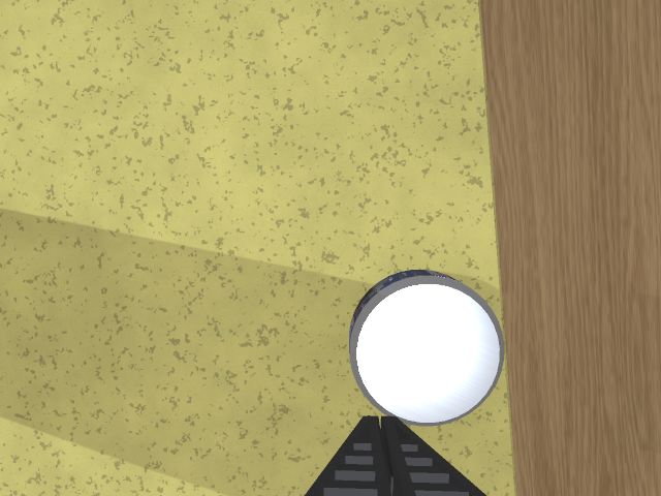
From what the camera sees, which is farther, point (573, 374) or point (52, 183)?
point (573, 374)

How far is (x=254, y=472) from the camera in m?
0.28

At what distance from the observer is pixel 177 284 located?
27.3 centimetres

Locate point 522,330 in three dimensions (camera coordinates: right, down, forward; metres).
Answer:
(0.396, 0.170, 0.899)

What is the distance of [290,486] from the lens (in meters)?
0.28

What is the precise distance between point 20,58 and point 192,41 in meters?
0.11

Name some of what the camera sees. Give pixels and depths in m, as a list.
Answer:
- can (425, 347): 0.235 m

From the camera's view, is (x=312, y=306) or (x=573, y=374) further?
(x=573, y=374)

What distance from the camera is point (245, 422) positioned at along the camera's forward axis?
0.28 meters

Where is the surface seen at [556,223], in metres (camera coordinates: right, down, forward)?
(0.457, -0.049, 0.880)

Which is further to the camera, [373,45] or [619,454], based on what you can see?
[619,454]

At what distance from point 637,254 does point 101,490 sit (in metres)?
0.98

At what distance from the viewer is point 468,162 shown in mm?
261

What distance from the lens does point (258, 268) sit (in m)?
0.27

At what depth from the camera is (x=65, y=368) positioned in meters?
0.28

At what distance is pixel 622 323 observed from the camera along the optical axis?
0.89 metres

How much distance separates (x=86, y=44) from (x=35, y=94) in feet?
0.14

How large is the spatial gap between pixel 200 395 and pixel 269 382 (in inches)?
1.76
